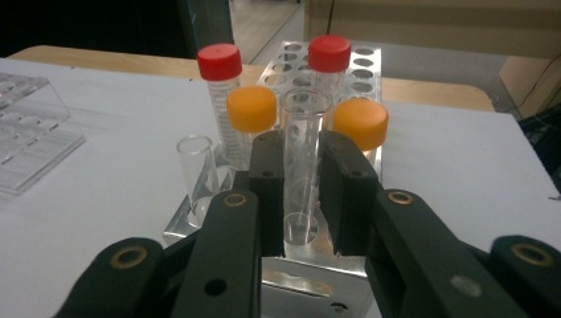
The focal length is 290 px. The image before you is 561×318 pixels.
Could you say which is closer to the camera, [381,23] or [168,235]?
[168,235]

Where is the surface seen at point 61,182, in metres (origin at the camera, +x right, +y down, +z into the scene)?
(-0.201, 0.021, 0.262)

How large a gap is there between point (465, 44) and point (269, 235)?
155.6cm

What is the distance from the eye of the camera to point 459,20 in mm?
1226

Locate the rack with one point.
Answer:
[297, 278]

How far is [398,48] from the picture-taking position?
7.043 feet

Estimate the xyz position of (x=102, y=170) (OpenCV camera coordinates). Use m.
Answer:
(-0.169, 0.011, 0.273)

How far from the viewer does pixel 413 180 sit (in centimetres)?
25.8

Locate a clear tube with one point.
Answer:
(303,164)

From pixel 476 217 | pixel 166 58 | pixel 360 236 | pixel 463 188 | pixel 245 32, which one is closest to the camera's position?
pixel 360 236

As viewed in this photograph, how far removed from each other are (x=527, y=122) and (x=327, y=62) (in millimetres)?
1361

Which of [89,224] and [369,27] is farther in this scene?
[369,27]

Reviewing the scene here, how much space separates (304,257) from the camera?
0.125 m

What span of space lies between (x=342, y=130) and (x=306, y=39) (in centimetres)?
151.4

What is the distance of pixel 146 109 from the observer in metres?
0.348

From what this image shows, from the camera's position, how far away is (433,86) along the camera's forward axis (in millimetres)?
416

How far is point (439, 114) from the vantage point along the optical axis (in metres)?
0.332

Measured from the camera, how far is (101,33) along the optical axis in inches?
48.80

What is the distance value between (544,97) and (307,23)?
1.138 meters
